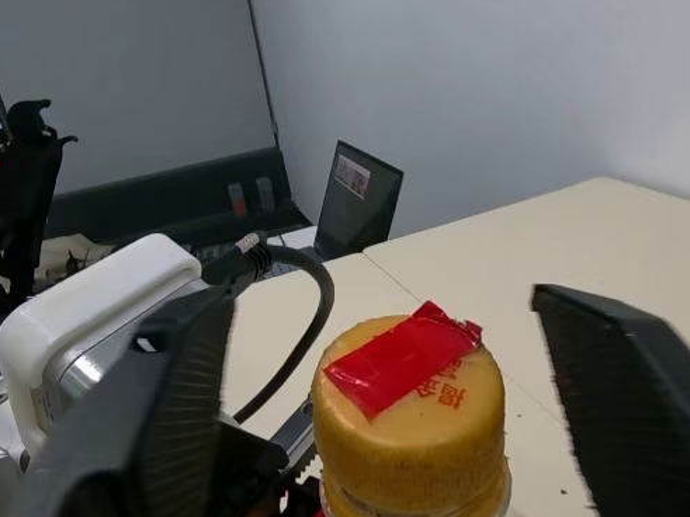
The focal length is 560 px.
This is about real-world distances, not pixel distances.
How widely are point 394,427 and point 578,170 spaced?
2.790 ft

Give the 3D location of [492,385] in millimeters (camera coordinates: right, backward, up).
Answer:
(27, -102, -23)

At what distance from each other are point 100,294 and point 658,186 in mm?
782

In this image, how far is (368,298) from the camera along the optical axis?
0.597 metres

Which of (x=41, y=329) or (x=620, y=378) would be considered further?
(x=41, y=329)

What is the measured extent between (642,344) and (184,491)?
2.50 inches

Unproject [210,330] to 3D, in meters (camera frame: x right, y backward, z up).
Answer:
(-0.021, -0.085, -0.011)

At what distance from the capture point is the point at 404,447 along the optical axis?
3.64 inches

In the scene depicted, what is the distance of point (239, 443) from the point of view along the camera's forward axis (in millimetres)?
137

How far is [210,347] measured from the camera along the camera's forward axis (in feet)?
0.278

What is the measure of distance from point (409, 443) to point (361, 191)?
33.34 inches

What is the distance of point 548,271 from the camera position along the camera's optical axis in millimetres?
580

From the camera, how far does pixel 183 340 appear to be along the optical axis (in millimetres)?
75

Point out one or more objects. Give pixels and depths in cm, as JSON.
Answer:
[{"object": "yellow cap", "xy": [412, 410], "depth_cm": 9.8}]

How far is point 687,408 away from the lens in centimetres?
6.5

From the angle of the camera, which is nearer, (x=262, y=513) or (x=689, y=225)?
(x=262, y=513)

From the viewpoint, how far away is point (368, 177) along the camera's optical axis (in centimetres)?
91.2

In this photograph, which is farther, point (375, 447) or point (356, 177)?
point (356, 177)
